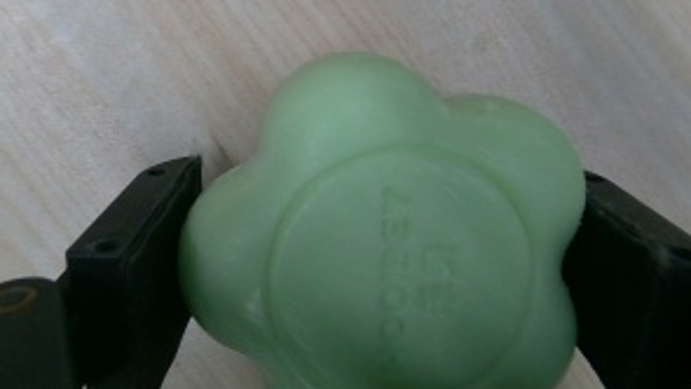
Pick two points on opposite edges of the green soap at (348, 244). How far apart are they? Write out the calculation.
Physical size ≈ 5.6 cm
Opposite edges: (184, 234), (560, 258)
Apparent size = √((560 − 184)² + (258 − 234)²) = 377 px
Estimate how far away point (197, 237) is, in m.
0.075
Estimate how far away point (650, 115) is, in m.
0.107
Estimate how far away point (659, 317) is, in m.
0.065
